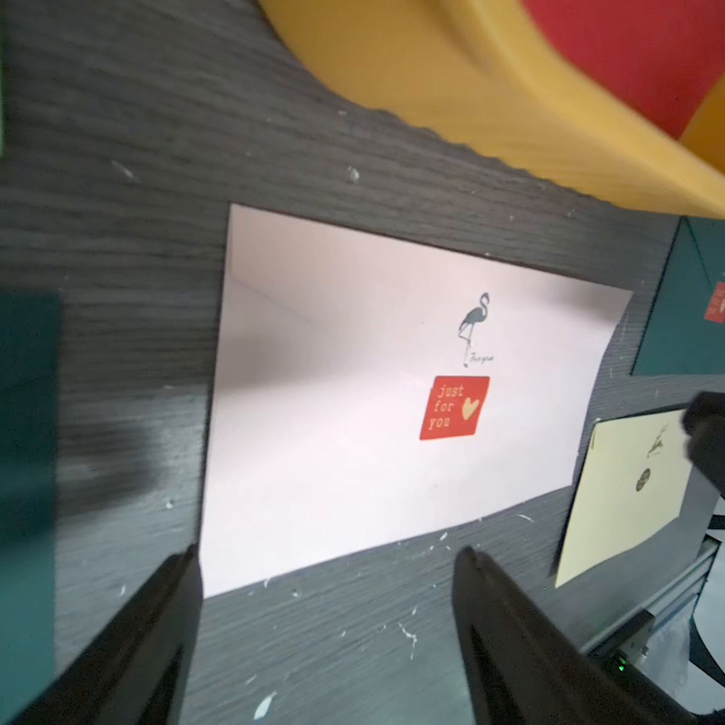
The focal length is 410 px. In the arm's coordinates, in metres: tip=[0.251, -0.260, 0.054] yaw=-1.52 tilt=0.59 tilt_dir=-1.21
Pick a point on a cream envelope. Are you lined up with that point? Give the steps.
Cream envelope: pixel (355, 315)
Where the gripper would land: (251, 490)
Error right in the picture ≈ 0.037 m
Error up in the picture ≈ 0.048 m
Picture right, in the arm's axes = (cos(yaw), sin(yaw)) = (cos(-1.52), sin(-1.52)) = (0.051, -0.999)
Picture up, in the arm's axes = (-sin(yaw), cos(yaw)) = (0.999, 0.051)
Move = error right × picture right + error up × picture up = 0.037 × (0.051, -0.999) + 0.048 × (0.999, 0.051) = (0.050, -0.035) m
Target = tip + move = (0.251, -0.260) + (0.050, -0.035) = (0.301, -0.295) m
Length of the move = √(0.050² + (-0.035)²) = 0.061 m
Lined up (within 0.02 m)? 0.061 ≥ 0.02, so no
